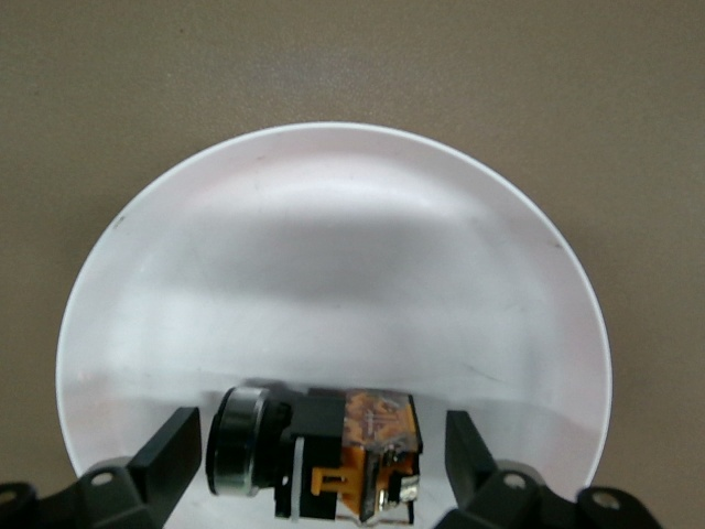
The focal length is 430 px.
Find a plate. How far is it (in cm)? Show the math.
Location: (310, 254)
Edges: (78, 276), (609, 360)
Span in the image = √((609 − 78)² + (360 − 276)²) = 538 px
Real span ≈ 17.3 cm
Distance from the camera = focal length × real span ÷ span in the image = 430 × 17.3 ÷ 538 = 13.8 cm
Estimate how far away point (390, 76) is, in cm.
14.2
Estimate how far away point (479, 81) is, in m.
0.142
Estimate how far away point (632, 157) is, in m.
0.146
